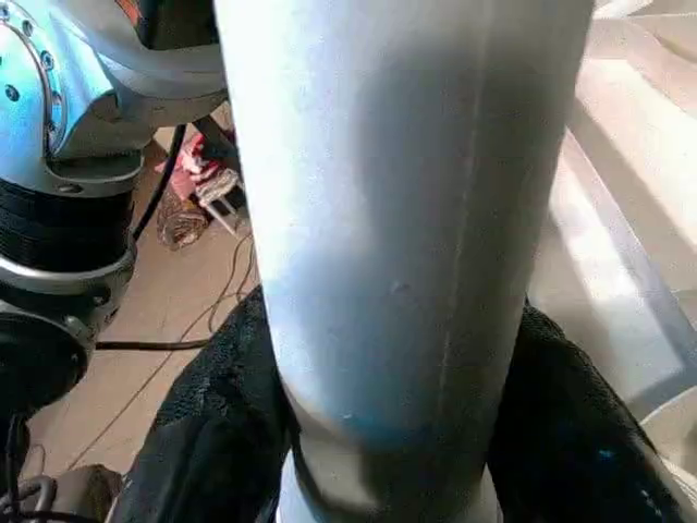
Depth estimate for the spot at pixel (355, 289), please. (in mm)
55
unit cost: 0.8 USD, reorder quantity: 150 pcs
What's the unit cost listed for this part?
The unit cost is 0.8 USD.
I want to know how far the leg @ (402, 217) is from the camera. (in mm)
49
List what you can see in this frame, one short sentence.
I can see a large white cylinder, two black gripper fingers, part of a silver and black robot arm, cables, a tan floor with some red and brown clutter, and white surfaces on the right.
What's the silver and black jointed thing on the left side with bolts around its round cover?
It looks like part of a robot arm.
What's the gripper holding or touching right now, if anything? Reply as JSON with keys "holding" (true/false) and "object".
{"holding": true, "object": "white cylinder"}
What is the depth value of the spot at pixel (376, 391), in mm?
63
